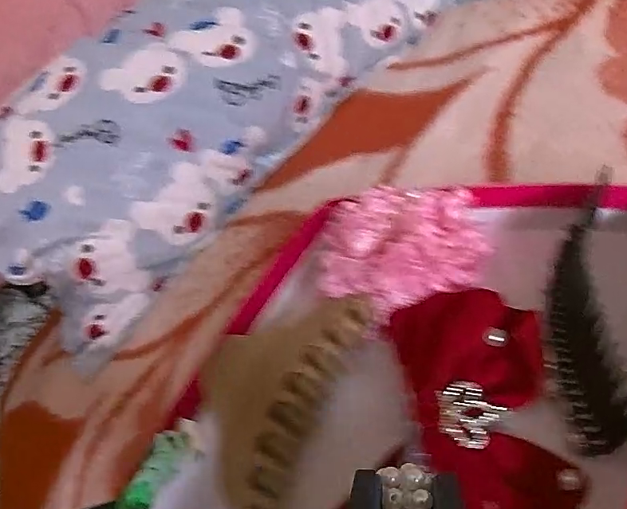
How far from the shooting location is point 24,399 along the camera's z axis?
17.46 inches

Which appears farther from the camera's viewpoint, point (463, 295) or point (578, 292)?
point (463, 295)

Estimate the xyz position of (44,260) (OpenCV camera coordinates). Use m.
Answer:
(-0.247, -0.007, 0.403)

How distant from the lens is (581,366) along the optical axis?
147 millimetres

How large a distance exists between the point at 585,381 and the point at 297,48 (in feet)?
1.315

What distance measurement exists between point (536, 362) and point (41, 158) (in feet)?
1.365

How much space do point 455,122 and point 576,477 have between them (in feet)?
0.957

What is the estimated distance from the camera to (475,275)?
0.730ft

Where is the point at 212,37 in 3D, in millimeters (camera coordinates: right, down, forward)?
(-98, -202, 417)

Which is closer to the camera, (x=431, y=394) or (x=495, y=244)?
(x=431, y=394)

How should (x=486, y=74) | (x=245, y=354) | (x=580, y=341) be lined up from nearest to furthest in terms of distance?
(x=580, y=341) → (x=245, y=354) → (x=486, y=74)

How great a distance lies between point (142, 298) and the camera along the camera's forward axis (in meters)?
0.418

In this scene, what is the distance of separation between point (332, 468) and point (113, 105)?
35.3 cm

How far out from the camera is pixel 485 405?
0.166m

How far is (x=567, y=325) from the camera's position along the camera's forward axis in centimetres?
16.1

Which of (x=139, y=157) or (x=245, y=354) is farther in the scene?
(x=139, y=157)

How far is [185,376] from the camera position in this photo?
0.302 meters

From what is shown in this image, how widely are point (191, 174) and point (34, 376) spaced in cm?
27.9

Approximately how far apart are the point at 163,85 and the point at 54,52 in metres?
0.187

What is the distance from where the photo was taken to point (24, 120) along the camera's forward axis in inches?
15.30

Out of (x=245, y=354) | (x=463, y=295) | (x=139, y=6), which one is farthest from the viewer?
(x=139, y=6)

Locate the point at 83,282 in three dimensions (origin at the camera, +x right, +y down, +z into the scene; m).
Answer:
(-0.202, 0.015, 0.398)

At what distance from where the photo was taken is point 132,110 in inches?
15.53
